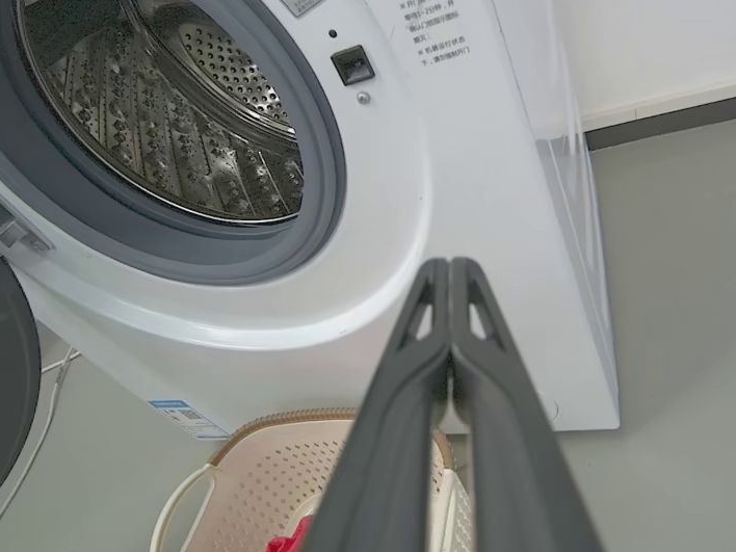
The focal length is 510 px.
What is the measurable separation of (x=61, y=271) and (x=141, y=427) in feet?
1.58

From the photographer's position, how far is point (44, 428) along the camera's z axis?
3.725 ft

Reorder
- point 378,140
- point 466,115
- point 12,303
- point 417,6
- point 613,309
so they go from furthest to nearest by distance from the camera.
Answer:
point 613,309 > point 12,303 > point 378,140 > point 466,115 > point 417,6

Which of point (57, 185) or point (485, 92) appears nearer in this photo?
point (485, 92)

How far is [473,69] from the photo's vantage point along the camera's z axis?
28.7cm

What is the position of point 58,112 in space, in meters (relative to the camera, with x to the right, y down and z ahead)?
(-0.311, -0.166, 0.551)

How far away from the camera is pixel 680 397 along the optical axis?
1.819 feet

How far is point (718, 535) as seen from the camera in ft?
1.48

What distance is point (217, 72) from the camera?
0.82 meters

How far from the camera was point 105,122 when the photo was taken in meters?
0.65

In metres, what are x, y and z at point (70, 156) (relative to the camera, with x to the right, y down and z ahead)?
(-0.301, -0.123, 0.557)

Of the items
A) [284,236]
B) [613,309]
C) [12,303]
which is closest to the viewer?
[284,236]

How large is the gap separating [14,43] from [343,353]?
0.41 m

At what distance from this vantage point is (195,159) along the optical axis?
784 mm

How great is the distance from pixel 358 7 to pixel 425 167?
10.9cm

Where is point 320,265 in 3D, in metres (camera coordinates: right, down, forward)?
(-0.043, -0.011, 0.485)

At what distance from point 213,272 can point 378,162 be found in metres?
0.24

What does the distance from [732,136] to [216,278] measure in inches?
33.43

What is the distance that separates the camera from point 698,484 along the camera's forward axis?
489mm

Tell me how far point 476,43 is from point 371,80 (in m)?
0.08

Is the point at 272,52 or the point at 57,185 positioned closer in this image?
the point at 272,52

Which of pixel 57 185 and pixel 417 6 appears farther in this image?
pixel 57 185

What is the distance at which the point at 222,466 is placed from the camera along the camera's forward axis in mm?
627
